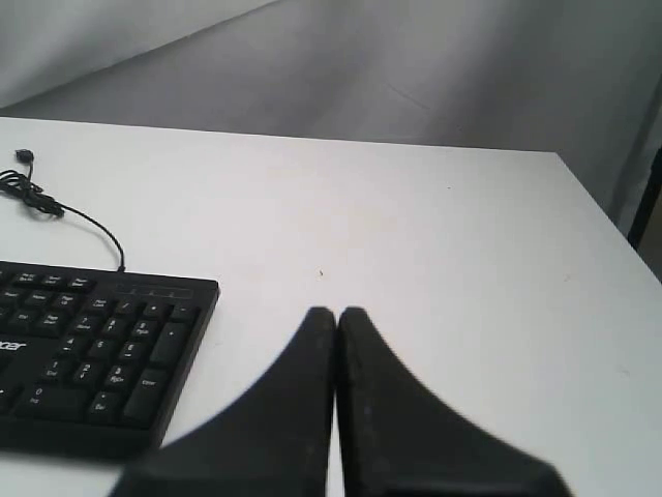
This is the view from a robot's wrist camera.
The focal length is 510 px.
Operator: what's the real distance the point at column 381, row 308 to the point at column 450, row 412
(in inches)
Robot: ~13.2 inches
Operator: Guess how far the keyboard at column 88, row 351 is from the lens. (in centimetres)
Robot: Estimated at 31.7 centimetres.
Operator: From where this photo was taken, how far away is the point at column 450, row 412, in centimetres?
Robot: Roughly 7.2 centimetres.
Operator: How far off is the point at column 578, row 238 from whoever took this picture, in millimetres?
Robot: Looks like 511 millimetres.
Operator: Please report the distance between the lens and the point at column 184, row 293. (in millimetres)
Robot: The depth is 369 millimetres.
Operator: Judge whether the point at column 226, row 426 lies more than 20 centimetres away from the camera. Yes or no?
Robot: no
